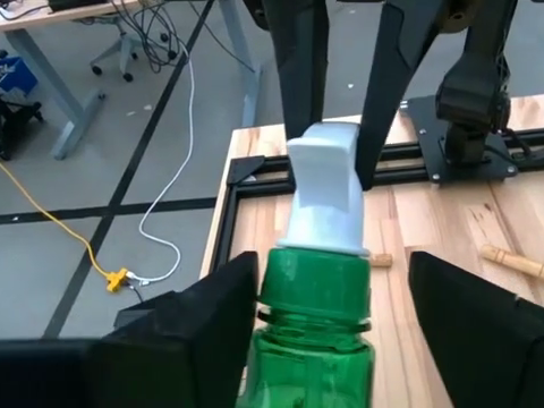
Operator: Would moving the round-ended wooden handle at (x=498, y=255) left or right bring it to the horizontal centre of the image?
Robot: left
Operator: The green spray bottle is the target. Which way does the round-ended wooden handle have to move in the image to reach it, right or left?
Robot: left
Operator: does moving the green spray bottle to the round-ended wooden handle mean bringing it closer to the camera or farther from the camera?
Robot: farther
